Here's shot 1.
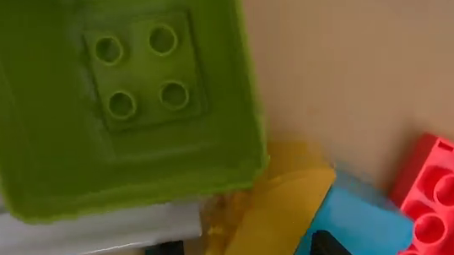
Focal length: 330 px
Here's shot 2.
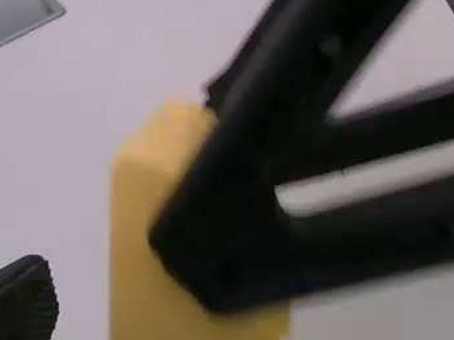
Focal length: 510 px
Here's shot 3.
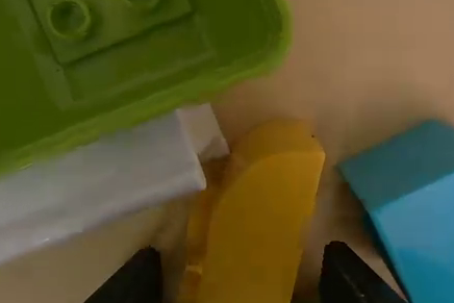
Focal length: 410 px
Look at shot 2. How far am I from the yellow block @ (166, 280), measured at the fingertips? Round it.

0.04 m.

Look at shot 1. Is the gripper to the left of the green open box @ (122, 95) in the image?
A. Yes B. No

B.

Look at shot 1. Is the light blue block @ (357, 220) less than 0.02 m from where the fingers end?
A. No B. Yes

A.

